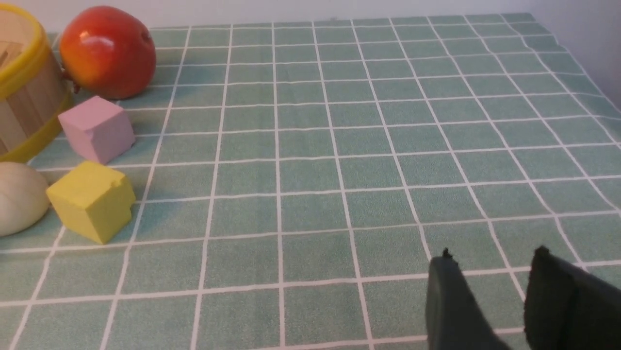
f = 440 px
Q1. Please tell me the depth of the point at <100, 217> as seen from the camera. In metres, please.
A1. Approx. 0.277 m

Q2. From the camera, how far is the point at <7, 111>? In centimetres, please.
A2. Approx. 32.1 cm

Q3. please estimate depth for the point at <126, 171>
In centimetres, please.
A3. Approx. 33.9 cm

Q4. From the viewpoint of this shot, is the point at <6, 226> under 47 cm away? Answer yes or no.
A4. Yes

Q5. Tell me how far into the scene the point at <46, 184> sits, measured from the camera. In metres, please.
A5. Approx. 0.301 m

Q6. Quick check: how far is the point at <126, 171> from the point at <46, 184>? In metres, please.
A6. Approx. 0.054 m

